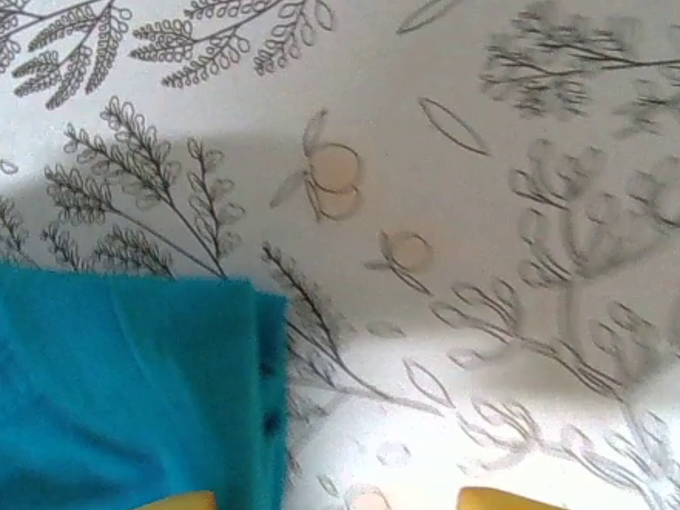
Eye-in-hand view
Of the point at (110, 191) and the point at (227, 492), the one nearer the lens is the point at (227, 492).
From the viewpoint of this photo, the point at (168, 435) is 3.9 inches away.
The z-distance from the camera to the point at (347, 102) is 4.2 inches.
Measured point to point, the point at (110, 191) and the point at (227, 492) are 2.5 inches apart.
